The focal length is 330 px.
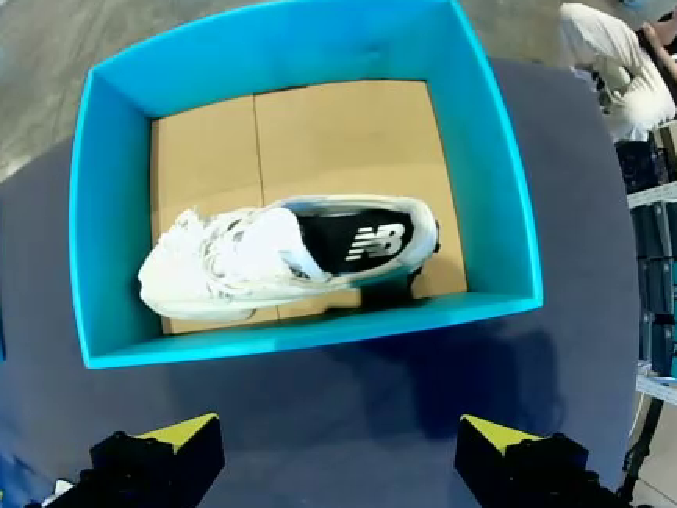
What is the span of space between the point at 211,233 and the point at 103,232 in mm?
119

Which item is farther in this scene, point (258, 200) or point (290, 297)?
point (258, 200)

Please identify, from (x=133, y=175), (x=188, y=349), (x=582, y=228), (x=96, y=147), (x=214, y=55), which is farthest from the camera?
(x=582, y=228)

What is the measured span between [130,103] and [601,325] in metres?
0.675

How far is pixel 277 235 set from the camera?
0.218 metres

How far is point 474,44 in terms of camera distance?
232mm

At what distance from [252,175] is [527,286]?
0.299 metres

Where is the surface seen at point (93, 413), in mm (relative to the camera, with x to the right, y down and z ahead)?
(-358, 213, 334)

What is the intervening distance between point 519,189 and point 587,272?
0.246 m

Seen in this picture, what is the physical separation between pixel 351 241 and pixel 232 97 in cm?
24.4

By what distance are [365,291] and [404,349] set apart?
77mm

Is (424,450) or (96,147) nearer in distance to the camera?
(96,147)

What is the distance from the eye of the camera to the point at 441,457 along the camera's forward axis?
329 mm

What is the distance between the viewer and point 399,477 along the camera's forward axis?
32.6cm

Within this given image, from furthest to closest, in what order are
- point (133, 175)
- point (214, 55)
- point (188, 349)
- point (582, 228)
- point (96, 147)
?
point (582, 228) > point (133, 175) > point (214, 55) > point (96, 147) > point (188, 349)

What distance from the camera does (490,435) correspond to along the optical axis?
7.9 cm

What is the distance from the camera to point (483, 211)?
28.5cm

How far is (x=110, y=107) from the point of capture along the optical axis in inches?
10.63

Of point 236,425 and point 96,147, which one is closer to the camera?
point 96,147

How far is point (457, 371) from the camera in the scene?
340mm

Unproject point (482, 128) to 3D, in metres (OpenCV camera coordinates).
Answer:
(0.125, -0.115, 0.258)

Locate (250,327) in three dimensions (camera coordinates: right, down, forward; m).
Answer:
(-0.087, 0.071, 0.312)

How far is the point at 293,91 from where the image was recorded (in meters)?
0.368
